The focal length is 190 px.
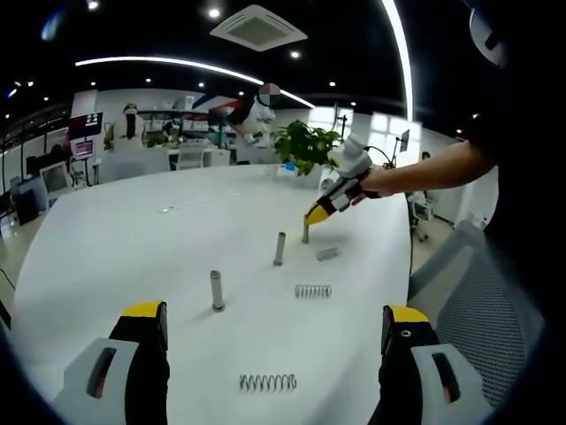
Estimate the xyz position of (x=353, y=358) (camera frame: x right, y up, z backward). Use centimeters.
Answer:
(8.1, -15.2, -15.3)

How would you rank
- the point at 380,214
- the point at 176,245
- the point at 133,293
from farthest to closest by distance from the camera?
1. the point at 380,214
2. the point at 176,245
3. the point at 133,293

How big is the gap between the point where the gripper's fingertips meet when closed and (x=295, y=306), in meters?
0.125

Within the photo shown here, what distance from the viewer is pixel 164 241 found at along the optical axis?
1.035 ft

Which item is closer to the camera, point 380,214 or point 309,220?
point 309,220

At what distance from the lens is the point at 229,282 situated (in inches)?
9.95

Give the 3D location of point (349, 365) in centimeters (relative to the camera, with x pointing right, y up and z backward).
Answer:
(7.5, -15.5, -14.5)

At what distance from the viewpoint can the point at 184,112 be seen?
156.38 inches

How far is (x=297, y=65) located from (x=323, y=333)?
4.675 m

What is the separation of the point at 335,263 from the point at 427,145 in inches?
203.60

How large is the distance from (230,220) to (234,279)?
208mm

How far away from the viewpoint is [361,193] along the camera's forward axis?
337 mm

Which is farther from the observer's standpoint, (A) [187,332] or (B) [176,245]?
(B) [176,245]

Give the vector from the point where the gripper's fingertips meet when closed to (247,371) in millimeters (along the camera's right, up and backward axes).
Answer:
(-35, -87, -19)

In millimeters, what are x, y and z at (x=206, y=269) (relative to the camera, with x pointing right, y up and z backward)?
(-114, -78, -269)

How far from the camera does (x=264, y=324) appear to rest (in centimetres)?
19.4

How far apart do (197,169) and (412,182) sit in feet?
3.693

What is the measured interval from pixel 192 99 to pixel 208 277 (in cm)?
555.3

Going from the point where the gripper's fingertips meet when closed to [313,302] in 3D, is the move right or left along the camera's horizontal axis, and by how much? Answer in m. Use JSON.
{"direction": "right", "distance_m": 0.043}

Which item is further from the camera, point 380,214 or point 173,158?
point 173,158

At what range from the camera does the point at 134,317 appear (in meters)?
0.067

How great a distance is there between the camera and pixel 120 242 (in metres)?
0.276

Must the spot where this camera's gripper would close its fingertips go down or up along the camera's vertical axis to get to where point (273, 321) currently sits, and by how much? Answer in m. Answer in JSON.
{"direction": "down", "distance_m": 0.063}

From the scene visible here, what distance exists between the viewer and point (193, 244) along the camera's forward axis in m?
0.324

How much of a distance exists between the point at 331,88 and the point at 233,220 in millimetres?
4980

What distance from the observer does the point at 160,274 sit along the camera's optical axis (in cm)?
23.4

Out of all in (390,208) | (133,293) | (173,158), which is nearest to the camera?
(133,293)
